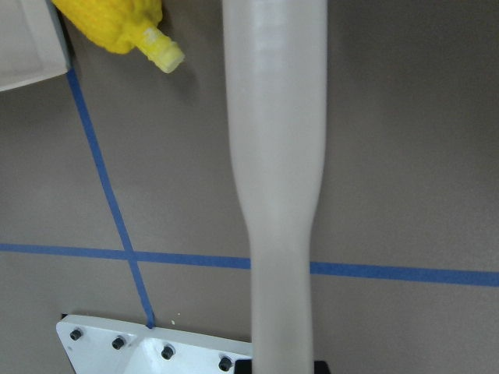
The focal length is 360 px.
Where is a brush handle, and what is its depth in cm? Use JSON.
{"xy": [276, 44], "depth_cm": 10.7}
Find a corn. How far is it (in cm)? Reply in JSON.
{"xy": [118, 25], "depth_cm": 20.0}
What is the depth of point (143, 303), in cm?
34.6
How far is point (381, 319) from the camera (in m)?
0.251
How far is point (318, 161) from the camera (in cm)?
11.6
